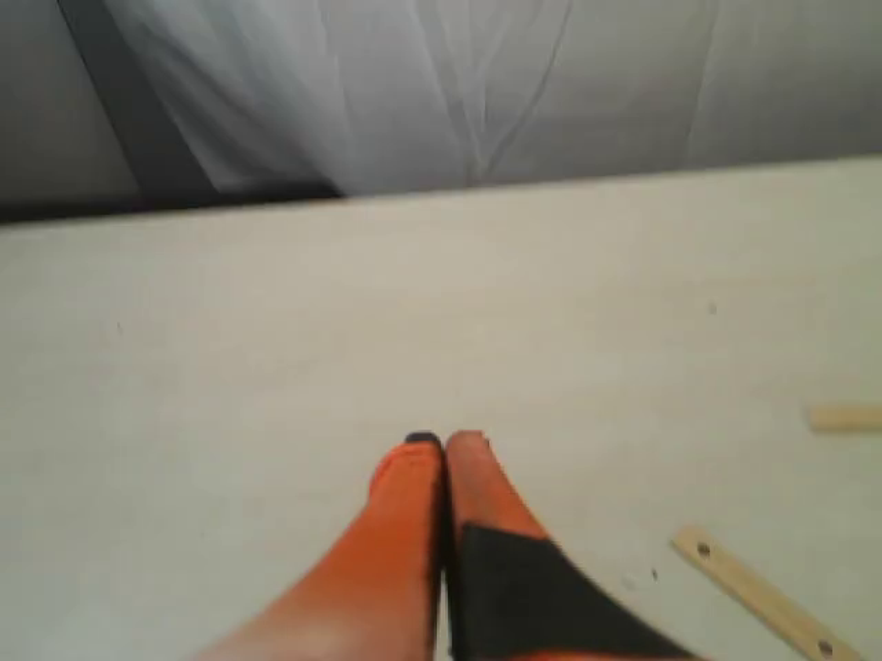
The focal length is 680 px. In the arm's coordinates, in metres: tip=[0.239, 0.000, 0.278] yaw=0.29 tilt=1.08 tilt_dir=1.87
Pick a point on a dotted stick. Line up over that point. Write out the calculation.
Dotted stick: pixel (760, 598)
Where the gripper would land: below the image
Gap right in the image ≈ 0.177 m
Gap up in the image ≈ 0.075 m
Image right, in the arm's axes = (cos(yaw), sin(yaw)) = (cos(0.29), sin(0.29)) = (0.958, 0.286)
Image up, in the arm's axes = (-sin(yaw), cos(yaw)) = (-0.286, 0.958)
Move = gap right × image right + gap up × image up = 0.177 × (0.958, 0.286) + 0.075 × (-0.286, 0.958) = (0.148, 0.122) m
Goal = tip + move = (0.239, 0.000) + (0.148, 0.122) = (0.387, 0.122) m
Distance to move = √(0.148² + 0.122²) = 0.192 m
Lined up before moving (within 0.02 m)? 0.192 ≥ 0.02, so no
